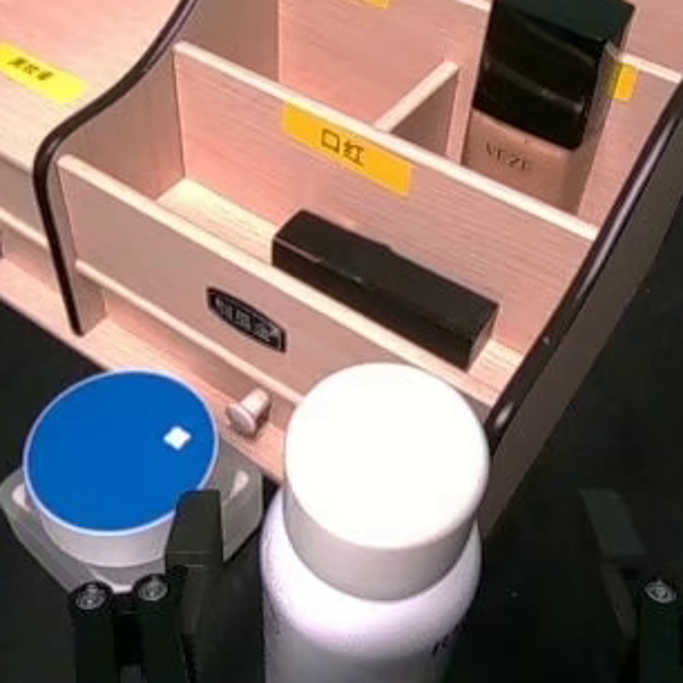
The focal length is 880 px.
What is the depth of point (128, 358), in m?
0.330
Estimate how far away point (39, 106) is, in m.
0.311
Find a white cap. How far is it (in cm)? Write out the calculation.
Pixel: (387, 447)
Endpoints: (386, 364), (386, 599)
Span in pixels = 599 - 364 = 235 px
Actual span ≈ 4.0 cm
Depth = focal length · actual span / span in pixels = 880 · 4.0 / 235 = 15.0 cm
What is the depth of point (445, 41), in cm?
31.1
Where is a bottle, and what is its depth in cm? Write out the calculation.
Pixel: (554, 39)
Endpoints: (481, 71), (606, 104)
Span in pixels = √((606 - 481)² + (104 - 71)²) = 129 px
Actual span ≈ 3.9 cm
Depth = focal length · actual span / span in pixels = 880 · 3.9 / 129 = 26.6 cm
